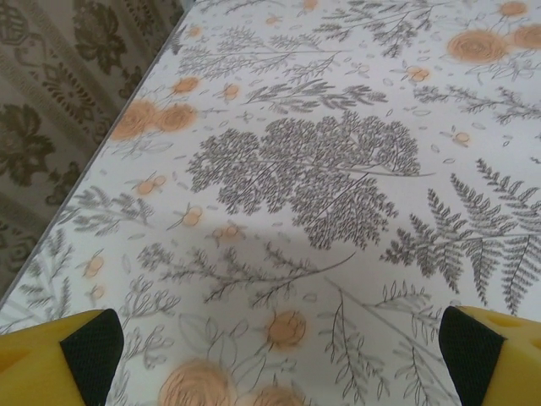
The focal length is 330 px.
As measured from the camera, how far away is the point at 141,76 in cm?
39.2

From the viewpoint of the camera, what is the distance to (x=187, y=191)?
229 mm

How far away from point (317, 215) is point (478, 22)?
21.8 cm

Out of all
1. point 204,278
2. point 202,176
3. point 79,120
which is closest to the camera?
point 204,278

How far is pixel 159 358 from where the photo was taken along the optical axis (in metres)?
0.175

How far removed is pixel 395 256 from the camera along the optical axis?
0.591ft

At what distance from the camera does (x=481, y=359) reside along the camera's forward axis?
76 millimetres

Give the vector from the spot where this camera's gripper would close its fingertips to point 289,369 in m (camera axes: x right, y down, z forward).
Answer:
(0.006, 0.047, 0.068)

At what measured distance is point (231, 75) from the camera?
0.286 m

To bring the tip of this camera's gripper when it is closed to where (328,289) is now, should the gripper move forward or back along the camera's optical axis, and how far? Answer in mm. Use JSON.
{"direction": "forward", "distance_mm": 84}

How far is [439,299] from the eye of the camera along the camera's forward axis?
16.5 cm

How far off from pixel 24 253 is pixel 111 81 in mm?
191

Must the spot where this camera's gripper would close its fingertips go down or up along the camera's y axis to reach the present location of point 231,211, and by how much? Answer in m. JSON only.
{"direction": "up", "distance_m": 0.029}

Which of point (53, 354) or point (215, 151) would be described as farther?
point (215, 151)

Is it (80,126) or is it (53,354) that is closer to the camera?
(53,354)

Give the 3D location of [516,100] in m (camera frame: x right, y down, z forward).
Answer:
(0.163, -0.069, 0.219)

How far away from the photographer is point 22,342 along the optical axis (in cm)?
7.2

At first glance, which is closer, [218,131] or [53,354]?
[53,354]

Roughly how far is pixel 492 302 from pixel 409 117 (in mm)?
128

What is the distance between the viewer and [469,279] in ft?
0.549

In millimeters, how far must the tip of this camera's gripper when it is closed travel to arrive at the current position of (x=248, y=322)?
89

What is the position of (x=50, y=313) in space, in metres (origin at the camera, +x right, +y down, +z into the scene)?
(-0.137, 0.067, 0.200)

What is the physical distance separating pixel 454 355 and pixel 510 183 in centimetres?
14.6

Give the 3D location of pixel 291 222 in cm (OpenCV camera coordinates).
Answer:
(1.1, 1.2, 20.2)

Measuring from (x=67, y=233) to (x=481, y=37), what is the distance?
344 mm

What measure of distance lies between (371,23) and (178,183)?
219mm

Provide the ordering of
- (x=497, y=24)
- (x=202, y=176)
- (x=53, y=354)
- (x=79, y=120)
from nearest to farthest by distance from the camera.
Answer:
1. (x=53, y=354)
2. (x=202, y=176)
3. (x=497, y=24)
4. (x=79, y=120)
